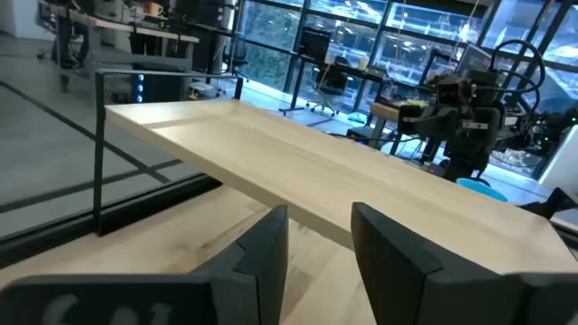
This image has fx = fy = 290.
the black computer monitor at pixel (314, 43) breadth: 16.6 inches
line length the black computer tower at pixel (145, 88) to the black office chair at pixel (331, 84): 102.9 inches
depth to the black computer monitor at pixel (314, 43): 164.0 inches
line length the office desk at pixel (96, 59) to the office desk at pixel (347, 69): 123.2 inches
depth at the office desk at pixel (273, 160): 10.1 inches
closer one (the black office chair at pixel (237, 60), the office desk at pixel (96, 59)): the office desk
